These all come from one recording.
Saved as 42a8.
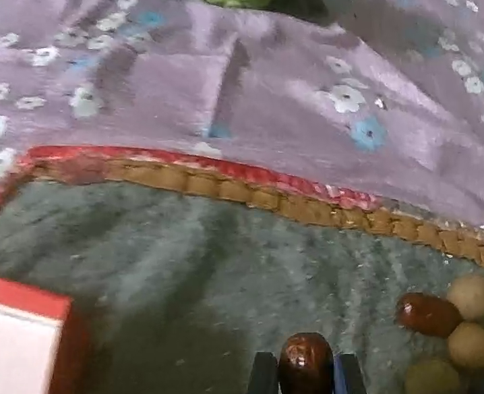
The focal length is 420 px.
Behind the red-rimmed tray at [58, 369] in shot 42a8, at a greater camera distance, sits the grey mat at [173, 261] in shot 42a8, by 6 cm.
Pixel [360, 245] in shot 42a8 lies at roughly 19 cm from the camera.
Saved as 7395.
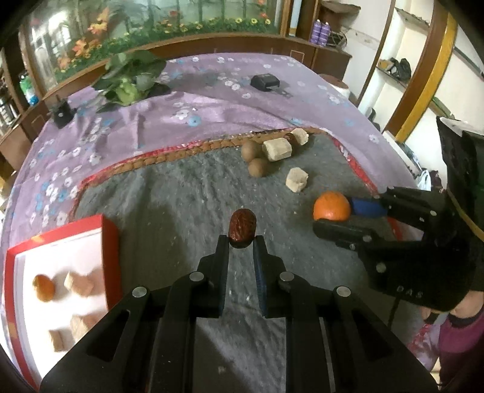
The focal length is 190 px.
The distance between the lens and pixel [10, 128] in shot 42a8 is 22 cm.
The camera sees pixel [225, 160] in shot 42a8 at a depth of 21 cm.
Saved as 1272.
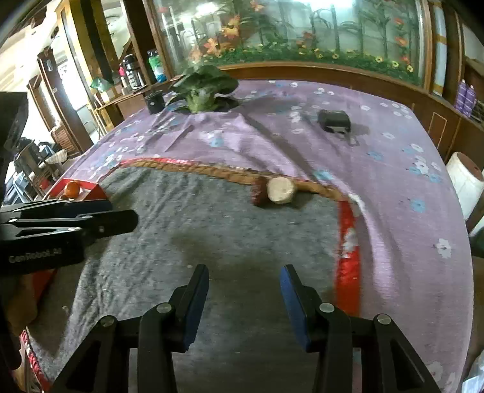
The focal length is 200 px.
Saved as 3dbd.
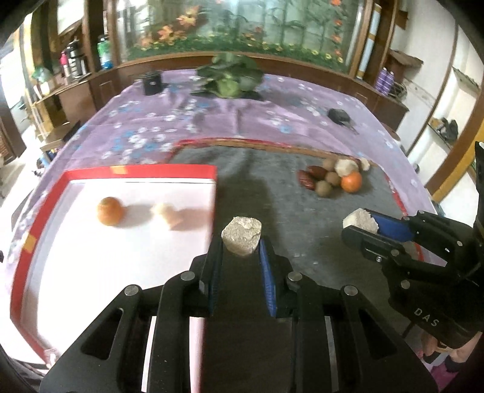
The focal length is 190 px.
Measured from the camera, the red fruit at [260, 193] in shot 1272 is 18 cm away.
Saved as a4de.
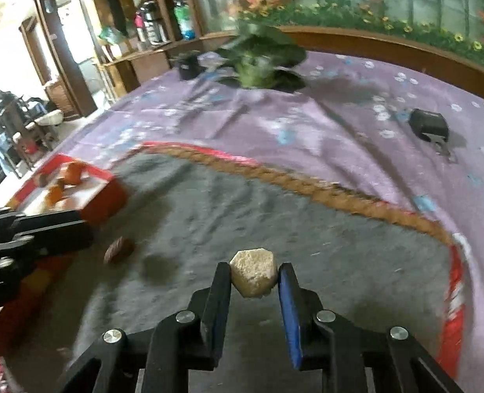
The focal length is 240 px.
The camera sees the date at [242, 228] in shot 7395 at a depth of 12 cm.
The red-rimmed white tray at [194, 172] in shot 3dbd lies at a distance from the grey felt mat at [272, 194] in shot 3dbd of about 10 cm.
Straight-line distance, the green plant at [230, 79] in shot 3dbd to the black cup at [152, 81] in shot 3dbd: 23 cm.
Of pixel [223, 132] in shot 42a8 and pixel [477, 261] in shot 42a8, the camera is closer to pixel [477, 261] in shot 42a8.
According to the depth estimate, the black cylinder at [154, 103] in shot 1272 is 52 cm from the camera.
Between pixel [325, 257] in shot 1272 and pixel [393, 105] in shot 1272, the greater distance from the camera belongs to pixel [393, 105] in shot 1272.
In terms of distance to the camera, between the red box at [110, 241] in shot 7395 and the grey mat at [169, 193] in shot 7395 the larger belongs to the grey mat.
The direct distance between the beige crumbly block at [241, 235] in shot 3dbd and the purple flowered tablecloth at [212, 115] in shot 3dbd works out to 30 cm.
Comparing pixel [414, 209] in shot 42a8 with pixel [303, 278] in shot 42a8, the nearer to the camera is pixel [303, 278] in shot 42a8.
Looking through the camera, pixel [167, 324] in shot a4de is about 7 cm away.
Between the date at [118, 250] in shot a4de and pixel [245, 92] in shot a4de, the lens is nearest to the date at [118, 250] in shot a4de.
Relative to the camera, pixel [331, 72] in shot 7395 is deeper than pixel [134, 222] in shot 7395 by 98 cm.
